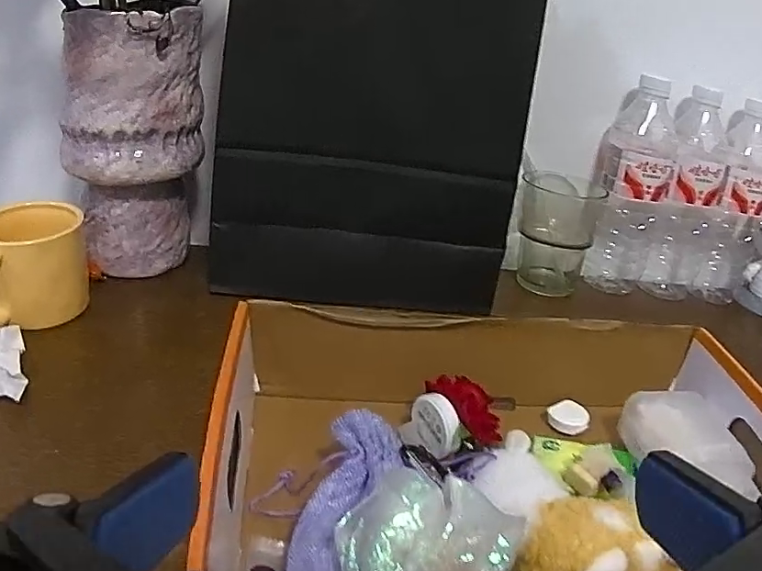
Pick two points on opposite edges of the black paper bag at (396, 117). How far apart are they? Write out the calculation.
Actual size ≈ 25.1 cm
Edges: (220, 95), (523, 133)
Apparent size = √((523 - 220)² + (133 - 95)²) = 305 px
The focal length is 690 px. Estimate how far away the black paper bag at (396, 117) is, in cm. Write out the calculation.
Distance = focal length × actual size / apparent size = 690 × 25.1 / 305 = 56.8 cm
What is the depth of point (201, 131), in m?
0.62
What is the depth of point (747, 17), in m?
0.63
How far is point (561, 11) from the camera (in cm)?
62.4
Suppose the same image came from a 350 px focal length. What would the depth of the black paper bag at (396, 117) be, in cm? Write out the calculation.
Distance = focal length × actual size / apparent size = 350 × 25.1 / 305 = 28.8 cm
